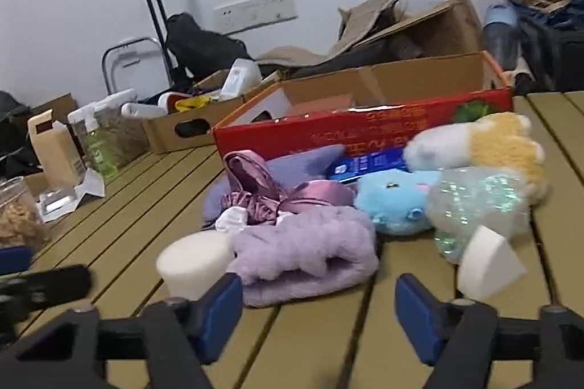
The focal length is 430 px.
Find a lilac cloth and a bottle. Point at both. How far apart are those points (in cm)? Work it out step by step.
Lilac cloth: at (320, 250), depth ≈ 26.1 cm
Bottle: at (99, 148), depth ≈ 66.7 cm
Gap across the image ≈ 40.0 cm
Depth gap = 66.7 − 26.1 = 40.6 cm
Total distance = √(gap across the image² + depth gap²) = √(40.0² + 40.6²) = 57.0 cm
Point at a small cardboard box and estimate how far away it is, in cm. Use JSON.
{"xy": [415, 109], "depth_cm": 39.9}
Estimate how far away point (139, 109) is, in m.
0.665
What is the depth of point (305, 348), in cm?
23.6
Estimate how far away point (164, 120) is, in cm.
69.2
